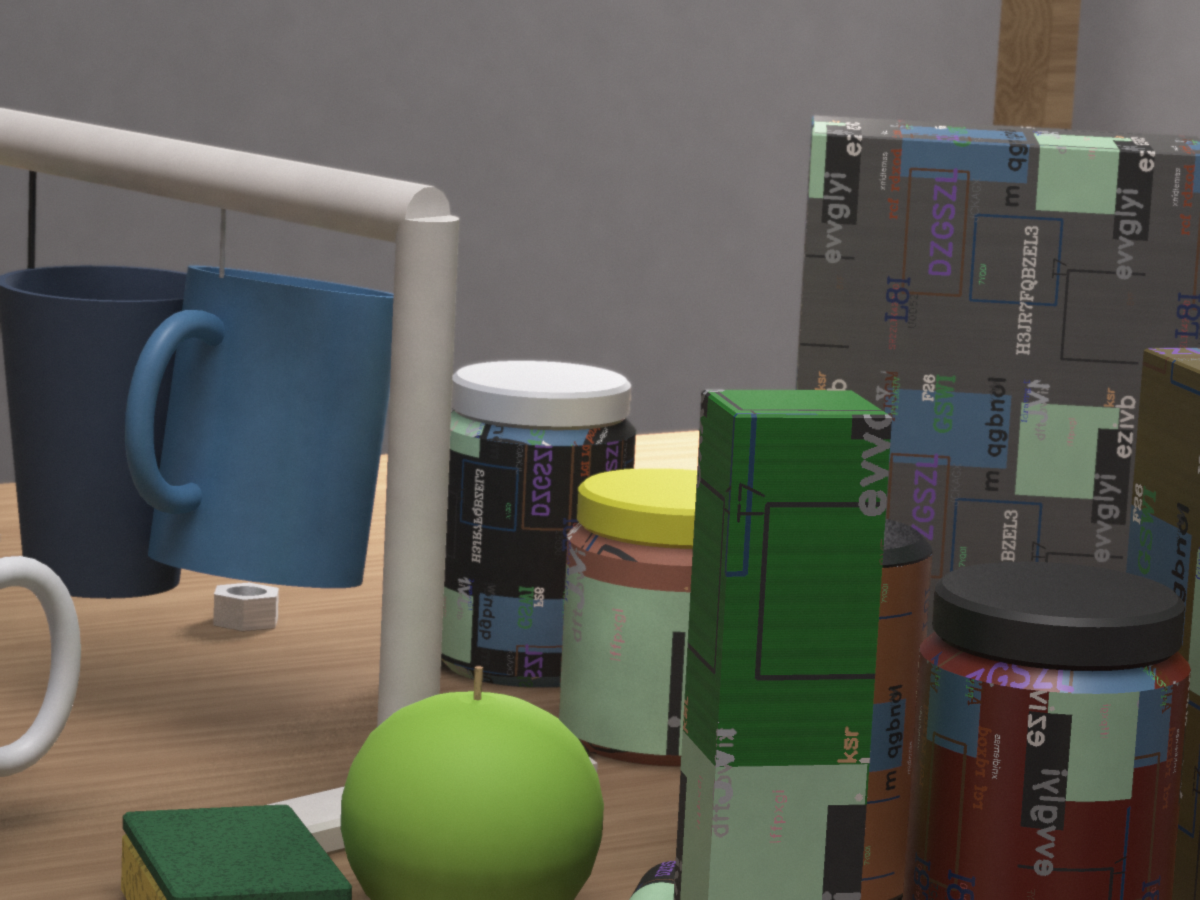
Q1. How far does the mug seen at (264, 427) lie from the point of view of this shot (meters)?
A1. 1.31

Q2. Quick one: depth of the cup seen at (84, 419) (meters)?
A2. 1.34

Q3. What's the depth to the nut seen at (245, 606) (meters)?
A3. 1.52

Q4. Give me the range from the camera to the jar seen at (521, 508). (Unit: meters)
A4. 1.44

